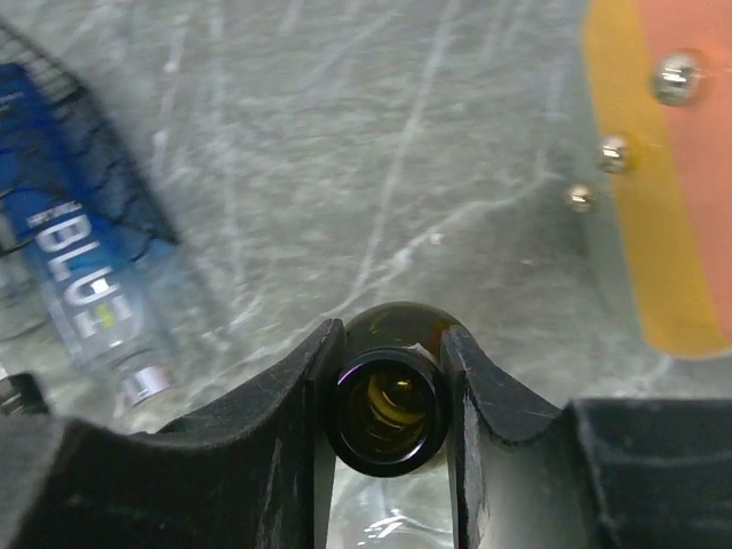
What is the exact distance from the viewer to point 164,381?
0.37 m

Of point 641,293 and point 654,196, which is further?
point 641,293

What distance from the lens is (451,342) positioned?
0.398 ft

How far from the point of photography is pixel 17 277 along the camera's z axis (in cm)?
42.2

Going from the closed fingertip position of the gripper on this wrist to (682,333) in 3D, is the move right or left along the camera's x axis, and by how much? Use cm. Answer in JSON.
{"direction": "right", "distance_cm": 15.2}

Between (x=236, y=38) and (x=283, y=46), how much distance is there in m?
0.05

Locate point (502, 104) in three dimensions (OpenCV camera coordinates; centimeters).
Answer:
(12.0, -14.9, 42.4)

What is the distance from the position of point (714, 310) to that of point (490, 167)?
24.1 centimetres

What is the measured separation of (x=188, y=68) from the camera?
489 mm

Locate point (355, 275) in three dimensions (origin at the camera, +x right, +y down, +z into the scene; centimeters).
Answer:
(-0.8, 0.0, 41.9)

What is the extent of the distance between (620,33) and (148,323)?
1.165 feet

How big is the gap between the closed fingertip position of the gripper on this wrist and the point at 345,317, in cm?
26.6

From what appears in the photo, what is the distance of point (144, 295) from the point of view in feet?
1.25

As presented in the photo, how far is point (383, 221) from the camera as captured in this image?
42.4cm

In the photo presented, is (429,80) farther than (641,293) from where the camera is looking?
Yes

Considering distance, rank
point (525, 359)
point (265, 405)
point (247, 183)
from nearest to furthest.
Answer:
point (265, 405) → point (525, 359) → point (247, 183)

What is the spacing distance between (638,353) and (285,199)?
0.32m

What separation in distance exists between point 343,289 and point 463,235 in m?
0.11

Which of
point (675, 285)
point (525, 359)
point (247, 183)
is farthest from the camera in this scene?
point (247, 183)

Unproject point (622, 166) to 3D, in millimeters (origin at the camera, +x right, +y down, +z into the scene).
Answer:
(142, -60, 260)

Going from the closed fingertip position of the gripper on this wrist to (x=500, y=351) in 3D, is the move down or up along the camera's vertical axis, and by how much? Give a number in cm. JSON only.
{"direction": "down", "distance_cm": 4.3}

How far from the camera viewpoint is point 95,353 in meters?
0.36

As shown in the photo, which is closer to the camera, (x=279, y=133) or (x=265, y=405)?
(x=265, y=405)

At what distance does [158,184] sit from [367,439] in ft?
1.36

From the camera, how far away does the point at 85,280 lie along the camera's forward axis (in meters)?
0.37

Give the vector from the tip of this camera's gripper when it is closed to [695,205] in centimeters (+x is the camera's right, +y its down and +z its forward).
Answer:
(13.8, -4.9, 5.7)

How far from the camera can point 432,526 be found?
1.211 ft
